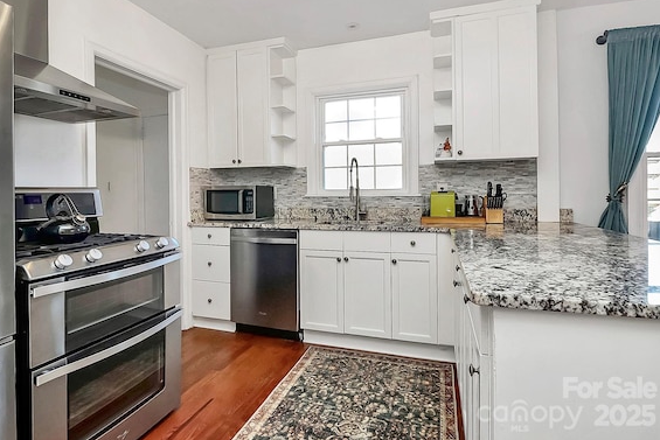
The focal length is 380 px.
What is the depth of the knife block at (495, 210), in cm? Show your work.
Endpoints: (494, 196), (494, 224)
Physical size ≈ 21.2 cm
Size in pixels = 224 − 196 = 28 px
Distance = focal length × physical size ÷ size in pixels = 380 × 21.2 ÷ 28 = 287.7 cm
